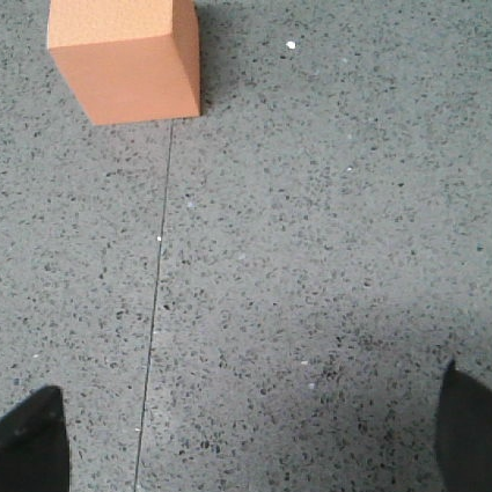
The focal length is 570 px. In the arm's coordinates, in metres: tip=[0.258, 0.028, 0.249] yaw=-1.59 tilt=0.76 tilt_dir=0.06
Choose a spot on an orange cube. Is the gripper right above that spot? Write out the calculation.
Orange cube: pixel (125, 54)
Spot straight below the gripper: (283, 466)
Offset right in the image ~ -0.063 m
Offset up in the image ~ 0.178 m
Image right, in the arm's axes = (cos(yaw), sin(yaw)) = (cos(-1.59), sin(-1.59)) = (-0.019, -1.000)
Image up, in the arm's axes = (-sin(yaw), cos(yaw)) = (1.000, -0.019)
Move = offset right * image right + offset up * image up = -0.063 * (-0.019, -1.000) + 0.178 * (1.000, -0.019) = (0.179, 0.060) m
Target = tip + move = (0.258, 0.028) + (0.179, 0.060) = (0.437, 0.088) m
Length of the move = sqrt(0.179**2 + 0.060**2) = 0.189 m
Lined up (within 0.02 m)? 0.189 >= 0.02, so no
